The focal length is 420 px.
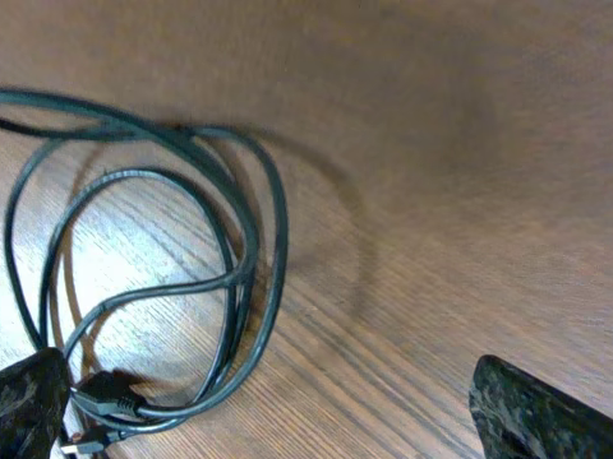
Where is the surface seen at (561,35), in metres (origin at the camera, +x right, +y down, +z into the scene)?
(0.096, -0.074, 0.163)

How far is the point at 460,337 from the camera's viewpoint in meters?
0.170

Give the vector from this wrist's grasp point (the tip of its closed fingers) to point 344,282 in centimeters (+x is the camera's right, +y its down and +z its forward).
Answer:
(2.4, -1.1, 9.4)

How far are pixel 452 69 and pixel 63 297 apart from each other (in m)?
0.255

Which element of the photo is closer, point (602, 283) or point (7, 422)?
point (7, 422)

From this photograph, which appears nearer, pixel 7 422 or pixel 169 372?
pixel 7 422

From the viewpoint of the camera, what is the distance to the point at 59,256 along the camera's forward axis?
0.257m

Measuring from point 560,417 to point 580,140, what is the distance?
0.123 m

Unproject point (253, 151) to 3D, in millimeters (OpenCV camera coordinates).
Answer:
(-27, -40, 208)

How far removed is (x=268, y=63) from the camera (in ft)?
0.682

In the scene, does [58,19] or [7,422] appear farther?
[58,19]

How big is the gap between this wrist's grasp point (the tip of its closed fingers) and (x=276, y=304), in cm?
10.3

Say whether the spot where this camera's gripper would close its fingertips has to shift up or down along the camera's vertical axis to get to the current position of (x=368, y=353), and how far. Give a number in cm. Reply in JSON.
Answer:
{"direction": "down", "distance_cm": 2.0}

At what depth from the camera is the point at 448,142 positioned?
175mm

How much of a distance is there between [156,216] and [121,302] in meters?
0.056

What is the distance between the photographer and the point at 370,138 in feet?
0.614

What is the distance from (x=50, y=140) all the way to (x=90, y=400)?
0.560 ft

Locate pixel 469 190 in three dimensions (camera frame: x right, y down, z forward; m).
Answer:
(0.065, -0.016, 0.172)

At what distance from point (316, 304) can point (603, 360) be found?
4.25 inches

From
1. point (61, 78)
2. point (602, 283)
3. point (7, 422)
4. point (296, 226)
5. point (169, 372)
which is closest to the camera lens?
point (7, 422)

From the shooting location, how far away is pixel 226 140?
215 mm

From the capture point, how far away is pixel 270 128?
0.206 metres

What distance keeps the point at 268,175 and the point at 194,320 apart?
3.40 inches

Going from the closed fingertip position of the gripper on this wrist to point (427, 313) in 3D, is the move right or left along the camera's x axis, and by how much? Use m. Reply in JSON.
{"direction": "right", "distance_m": 0.057}

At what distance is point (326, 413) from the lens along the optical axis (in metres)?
0.188

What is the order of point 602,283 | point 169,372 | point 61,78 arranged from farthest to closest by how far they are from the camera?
point 61,78 > point 169,372 > point 602,283

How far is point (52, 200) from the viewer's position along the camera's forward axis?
26.2 centimetres
